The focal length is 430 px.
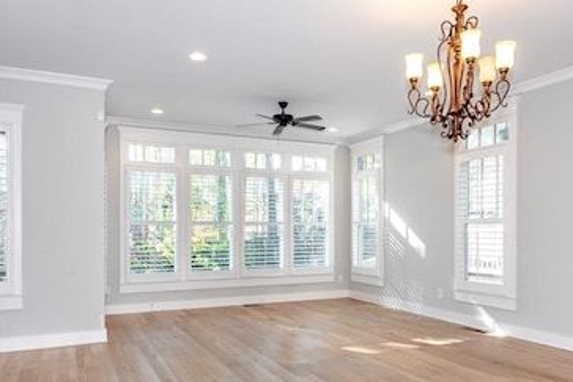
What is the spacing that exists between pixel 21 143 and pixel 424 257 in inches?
217

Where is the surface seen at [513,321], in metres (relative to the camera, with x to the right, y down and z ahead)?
(2.61, 1.56, 5.38)

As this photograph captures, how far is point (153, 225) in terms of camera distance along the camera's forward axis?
20.9 feet

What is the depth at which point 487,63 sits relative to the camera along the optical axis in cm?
319

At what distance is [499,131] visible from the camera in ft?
18.8

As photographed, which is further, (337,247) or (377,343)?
(337,247)

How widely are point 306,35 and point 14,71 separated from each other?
2.93 metres

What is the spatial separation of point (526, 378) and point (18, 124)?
5289 millimetres

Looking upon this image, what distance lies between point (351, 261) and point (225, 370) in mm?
4822

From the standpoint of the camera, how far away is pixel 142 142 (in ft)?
21.0

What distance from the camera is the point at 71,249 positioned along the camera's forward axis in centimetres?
437

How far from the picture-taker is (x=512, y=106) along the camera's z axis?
5.55 meters

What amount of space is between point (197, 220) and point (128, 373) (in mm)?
3474

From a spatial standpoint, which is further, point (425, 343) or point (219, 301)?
point (219, 301)

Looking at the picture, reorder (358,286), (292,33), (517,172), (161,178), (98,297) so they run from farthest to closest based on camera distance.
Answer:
(358,286), (161,178), (517,172), (98,297), (292,33)

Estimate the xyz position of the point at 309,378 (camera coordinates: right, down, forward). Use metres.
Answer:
(0.18, 1.60, 3.61)

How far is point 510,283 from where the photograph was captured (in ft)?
17.7

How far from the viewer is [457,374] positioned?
3868 millimetres

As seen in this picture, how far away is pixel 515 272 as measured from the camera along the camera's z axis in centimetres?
538

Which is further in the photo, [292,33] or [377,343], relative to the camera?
[377,343]

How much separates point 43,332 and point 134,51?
2.99m

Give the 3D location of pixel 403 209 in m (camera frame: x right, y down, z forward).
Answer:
(1.77, 0.33, 7.11)

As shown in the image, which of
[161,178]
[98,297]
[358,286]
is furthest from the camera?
[358,286]
